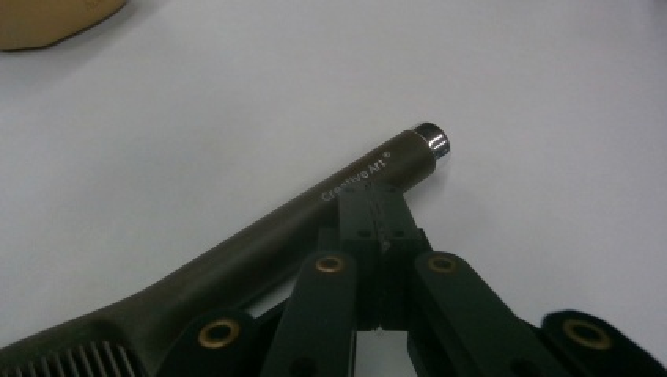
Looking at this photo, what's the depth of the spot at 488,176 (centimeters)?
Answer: 14.2
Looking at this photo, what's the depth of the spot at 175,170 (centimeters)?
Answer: 13.2
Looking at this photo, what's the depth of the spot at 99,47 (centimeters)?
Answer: 16.7
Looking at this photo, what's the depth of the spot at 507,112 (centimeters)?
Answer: 16.4
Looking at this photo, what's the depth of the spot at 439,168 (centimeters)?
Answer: 14.0
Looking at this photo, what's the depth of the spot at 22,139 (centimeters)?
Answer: 13.4
